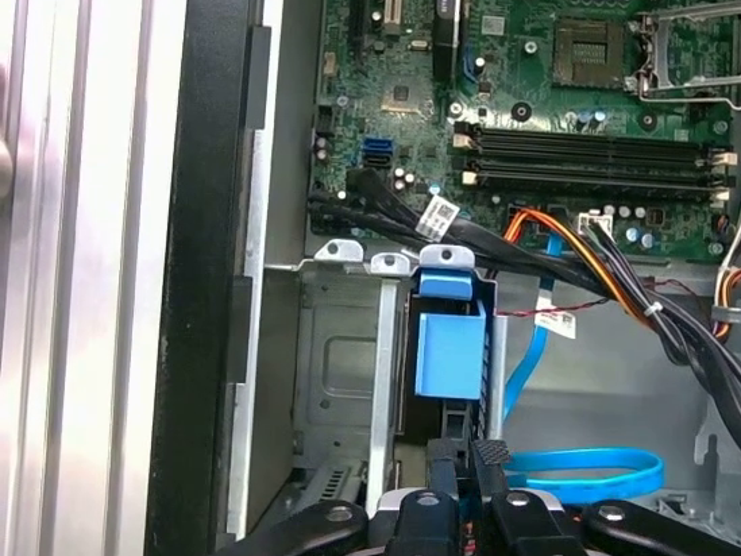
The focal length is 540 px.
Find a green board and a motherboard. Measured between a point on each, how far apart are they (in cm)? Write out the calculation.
Green board: at (382, 93), depth ≈ 31.4 cm
Motherboard: at (487, 77), depth ≈ 31.5 cm
Difference across the image ≈ 6.3 cm
Depth difference = 31.5 - 31.4 = 0.1 cm
Distance = √(difference across the image² + depth difference²) = √(6.3² + 0.1²) = 6.3 cm
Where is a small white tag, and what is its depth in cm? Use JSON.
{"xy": [439, 215], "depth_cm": 24.0}
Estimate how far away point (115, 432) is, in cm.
32.6
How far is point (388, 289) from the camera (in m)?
0.173
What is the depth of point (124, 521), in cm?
32.4
